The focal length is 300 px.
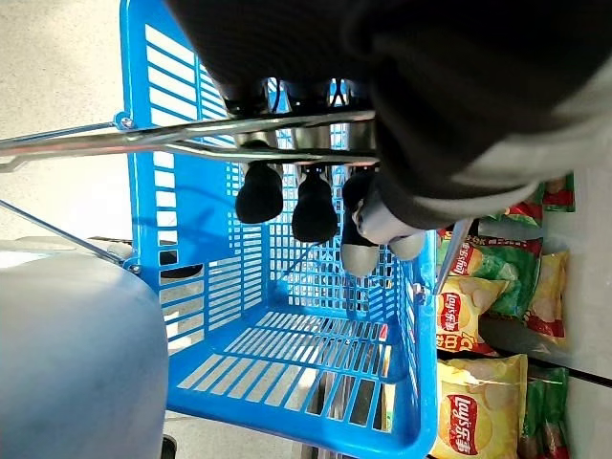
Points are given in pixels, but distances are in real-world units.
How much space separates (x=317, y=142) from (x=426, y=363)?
6.60 inches

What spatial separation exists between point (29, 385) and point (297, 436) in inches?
6.52

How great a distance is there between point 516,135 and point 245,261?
0.423 meters

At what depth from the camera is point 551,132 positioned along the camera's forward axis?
0.046 meters

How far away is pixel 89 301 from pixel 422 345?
21.1cm

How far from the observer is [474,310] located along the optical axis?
544mm

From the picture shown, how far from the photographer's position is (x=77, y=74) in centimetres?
93.6

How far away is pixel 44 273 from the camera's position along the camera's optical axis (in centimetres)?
17.9

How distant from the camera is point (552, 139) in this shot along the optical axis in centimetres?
4.7

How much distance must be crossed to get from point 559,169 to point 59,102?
4.153ft

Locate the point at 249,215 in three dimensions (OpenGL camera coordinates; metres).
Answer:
(-0.025, 0.012, -0.120)

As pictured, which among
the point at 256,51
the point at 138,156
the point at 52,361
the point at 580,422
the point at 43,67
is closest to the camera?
the point at 256,51

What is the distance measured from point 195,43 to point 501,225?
2.098ft

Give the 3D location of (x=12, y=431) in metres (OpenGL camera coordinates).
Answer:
(-0.118, -0.073, -0.115)

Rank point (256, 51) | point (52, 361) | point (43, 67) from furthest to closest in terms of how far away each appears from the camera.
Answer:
1. point (43, 67)
2. point (52, 361)
3. point (256, 51)

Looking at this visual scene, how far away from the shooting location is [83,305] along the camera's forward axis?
0.165 metres

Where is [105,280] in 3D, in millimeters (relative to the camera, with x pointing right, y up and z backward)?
(-133, -22, -193)

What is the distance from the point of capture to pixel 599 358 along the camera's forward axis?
0.466 metres

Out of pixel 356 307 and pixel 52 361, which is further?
pixel 356 307

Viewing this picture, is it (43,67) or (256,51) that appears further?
(43,67)

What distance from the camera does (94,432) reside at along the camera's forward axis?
0.143m

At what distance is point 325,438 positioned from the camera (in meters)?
0.217

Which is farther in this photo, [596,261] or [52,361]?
[596,261]
